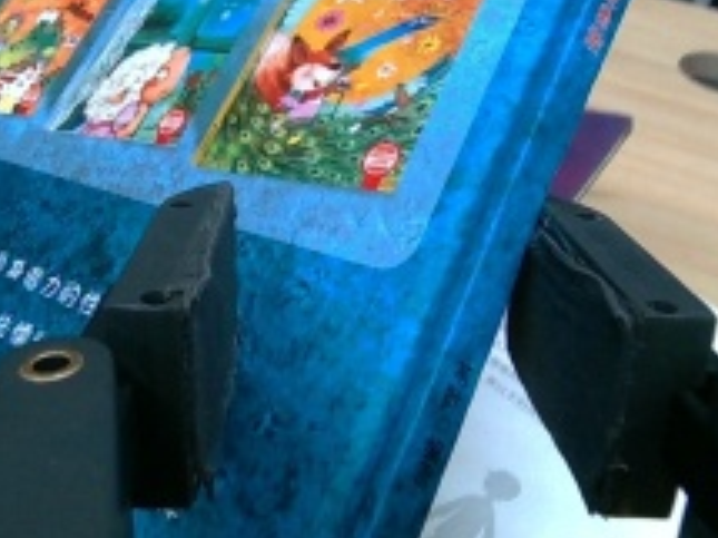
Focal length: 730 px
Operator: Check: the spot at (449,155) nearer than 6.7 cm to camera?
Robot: No
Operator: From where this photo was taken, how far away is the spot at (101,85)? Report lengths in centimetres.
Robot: 14.8
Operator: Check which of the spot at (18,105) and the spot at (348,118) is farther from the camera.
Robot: spot at (18,105)
